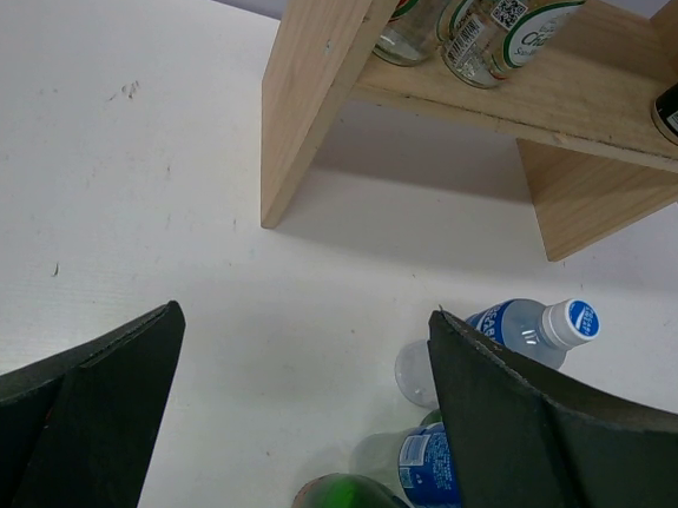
Query: what depth is point <568, 426> at
A rough figure will do.
Result: 67 millimeters.
Query: What distance is point <442, 505> from the camera at? A rough figure will do.
Result: 305 millimeters.
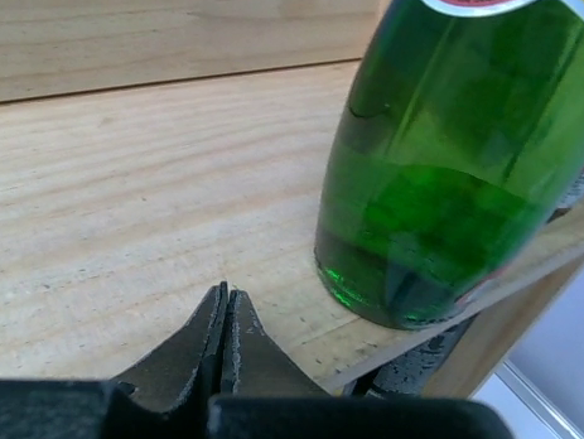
Query: what depth is point <196, 278> at
A rough figure will do.
Result: 169 millimeters.
Query: What distance is point <66, 47> from the camera at? A rough figure will do.
Result: 227 millimeters.
